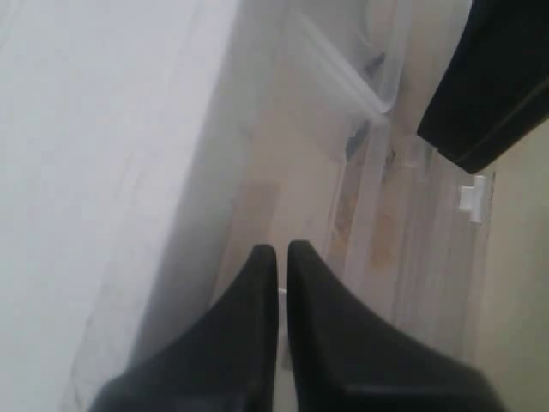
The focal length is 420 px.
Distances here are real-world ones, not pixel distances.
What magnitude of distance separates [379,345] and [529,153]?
27.2cm

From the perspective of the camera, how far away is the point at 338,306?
0.076 metres

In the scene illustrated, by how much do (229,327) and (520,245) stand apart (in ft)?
0.828

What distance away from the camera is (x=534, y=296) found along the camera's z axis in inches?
9.88

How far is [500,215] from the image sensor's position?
0.279 meters

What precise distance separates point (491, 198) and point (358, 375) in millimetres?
270

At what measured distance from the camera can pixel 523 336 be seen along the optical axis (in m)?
0.247

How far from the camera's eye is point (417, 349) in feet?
0.198

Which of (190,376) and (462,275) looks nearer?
(190,376)

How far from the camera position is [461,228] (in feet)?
0.941

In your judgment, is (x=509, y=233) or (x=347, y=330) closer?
(x=347, y=330)

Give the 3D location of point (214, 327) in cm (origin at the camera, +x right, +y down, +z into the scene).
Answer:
(-1.0, 2.4, 7.2)

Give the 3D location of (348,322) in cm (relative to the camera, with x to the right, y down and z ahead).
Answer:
(1.3, 2.2, 7.0)

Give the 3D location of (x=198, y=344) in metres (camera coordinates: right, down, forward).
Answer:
(-0.012, 0.025, 0.067)

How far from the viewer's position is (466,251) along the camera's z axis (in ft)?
0.931

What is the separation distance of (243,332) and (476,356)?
242 millimetres

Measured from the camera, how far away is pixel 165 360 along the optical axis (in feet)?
0.205

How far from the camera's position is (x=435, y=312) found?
0.276 meters

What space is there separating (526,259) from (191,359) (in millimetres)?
260

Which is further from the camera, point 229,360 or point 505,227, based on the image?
point 505,227

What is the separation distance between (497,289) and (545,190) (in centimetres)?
6.9
